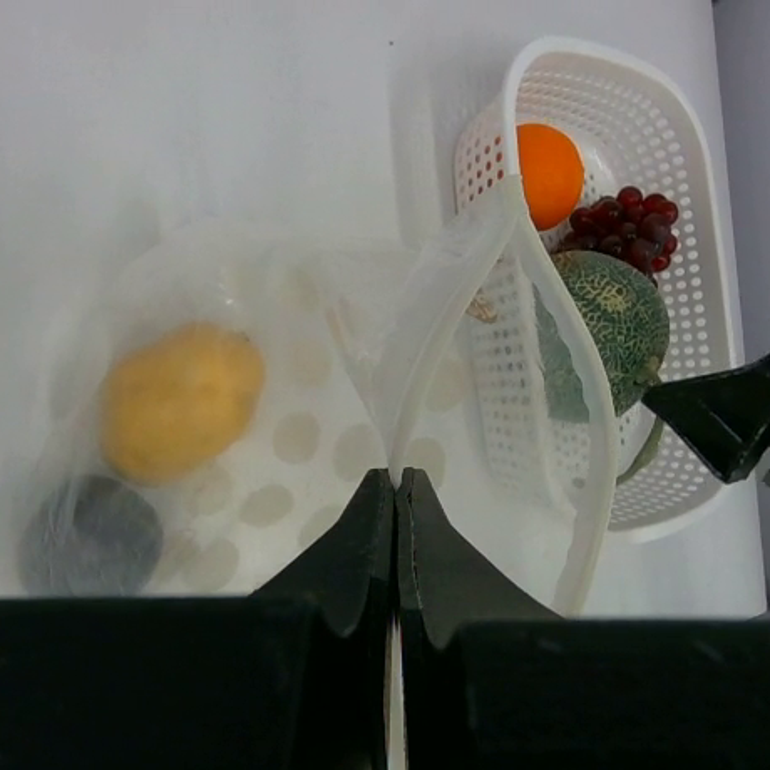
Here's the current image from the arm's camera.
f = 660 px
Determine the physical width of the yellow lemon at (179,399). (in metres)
Around 0.069 metres.
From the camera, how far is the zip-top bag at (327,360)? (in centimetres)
Around 42.3 centimetres.
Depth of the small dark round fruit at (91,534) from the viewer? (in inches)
Around 13.3 inches.
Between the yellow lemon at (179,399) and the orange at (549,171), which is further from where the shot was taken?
The orange.
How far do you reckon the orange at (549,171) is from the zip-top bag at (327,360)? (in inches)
Around 8.3 inches.
